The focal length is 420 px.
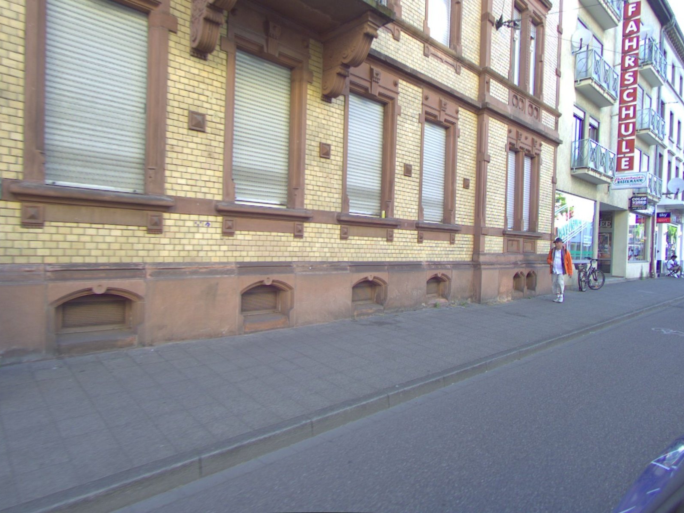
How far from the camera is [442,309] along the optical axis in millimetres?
8712

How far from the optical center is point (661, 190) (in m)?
21.4

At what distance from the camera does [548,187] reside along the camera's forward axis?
12950 millimetres

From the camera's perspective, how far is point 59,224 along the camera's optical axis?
4.37 meters

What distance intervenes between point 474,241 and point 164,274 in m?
7.55

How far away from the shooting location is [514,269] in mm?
11266

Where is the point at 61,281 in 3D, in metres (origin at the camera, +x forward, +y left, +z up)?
(4.31, 2.93, -0.26)

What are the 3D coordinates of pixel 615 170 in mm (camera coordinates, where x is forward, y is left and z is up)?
(16186, -10156, 3077)

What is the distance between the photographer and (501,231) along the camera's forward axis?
1096cm

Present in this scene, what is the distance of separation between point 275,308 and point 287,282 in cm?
48

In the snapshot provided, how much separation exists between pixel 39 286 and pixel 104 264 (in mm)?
661

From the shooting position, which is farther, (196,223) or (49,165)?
(196,223)

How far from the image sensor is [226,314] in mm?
5668

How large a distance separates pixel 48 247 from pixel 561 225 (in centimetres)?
1452

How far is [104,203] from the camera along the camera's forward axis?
15.2 feet

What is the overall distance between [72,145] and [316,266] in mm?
3684

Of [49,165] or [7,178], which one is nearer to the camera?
[7,178]

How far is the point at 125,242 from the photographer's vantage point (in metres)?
4.85

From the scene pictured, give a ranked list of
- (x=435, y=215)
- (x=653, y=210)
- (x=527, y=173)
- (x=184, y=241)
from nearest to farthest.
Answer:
(x=184, y=241) < (x=435, y=215) < (x=527, y=173) < (x=653, y=210)

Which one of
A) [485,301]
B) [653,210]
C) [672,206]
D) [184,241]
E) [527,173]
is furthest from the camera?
[672,206]

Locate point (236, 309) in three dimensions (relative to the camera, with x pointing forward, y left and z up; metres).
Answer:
(5.77, 1.45, -0.69)

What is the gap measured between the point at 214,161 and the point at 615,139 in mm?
18298

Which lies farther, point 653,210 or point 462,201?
point 653,210
